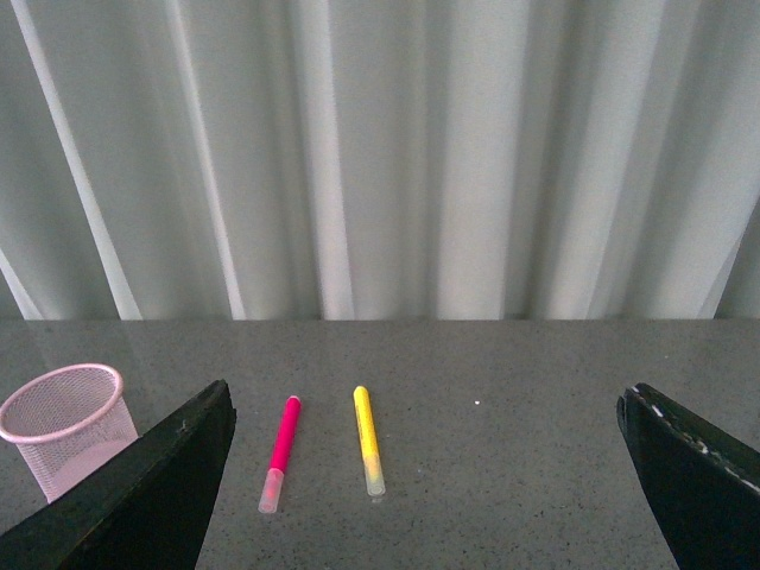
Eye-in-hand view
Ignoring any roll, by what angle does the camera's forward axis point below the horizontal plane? 29 degrees
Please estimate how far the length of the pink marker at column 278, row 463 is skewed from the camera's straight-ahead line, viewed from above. 3 degrees
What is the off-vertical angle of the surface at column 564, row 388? 90 degrees
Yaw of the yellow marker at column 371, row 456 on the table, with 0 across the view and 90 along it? 82 degrees
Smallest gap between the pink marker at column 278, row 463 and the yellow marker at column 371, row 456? 58 mm
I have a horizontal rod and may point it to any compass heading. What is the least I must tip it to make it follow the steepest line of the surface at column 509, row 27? 89 degrees
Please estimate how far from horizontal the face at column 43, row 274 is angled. 86 degrees
